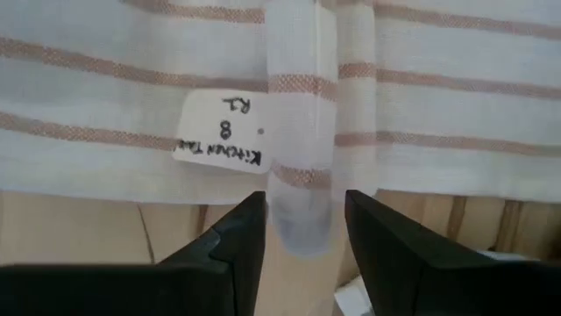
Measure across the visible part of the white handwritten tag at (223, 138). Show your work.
Actual size ≈ 3.6 cm
Edge pixels: (220, 167), (230, 89)
Size in the image = sqrt((230 - 220)^2 + (167 - 89)^2) = 79 px
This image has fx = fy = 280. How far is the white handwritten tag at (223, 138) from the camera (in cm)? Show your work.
Distance = focal length * actual size / size in the image = 280 * 3.6 / 79 = 12.8 cm
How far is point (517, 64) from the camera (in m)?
0.154
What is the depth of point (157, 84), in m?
0.133
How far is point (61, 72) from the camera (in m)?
0.124
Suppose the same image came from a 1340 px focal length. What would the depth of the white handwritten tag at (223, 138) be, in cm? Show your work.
Distance = focal length * actual size / size in the image = 1340 * 3.6 / 79 = 61.1 cm
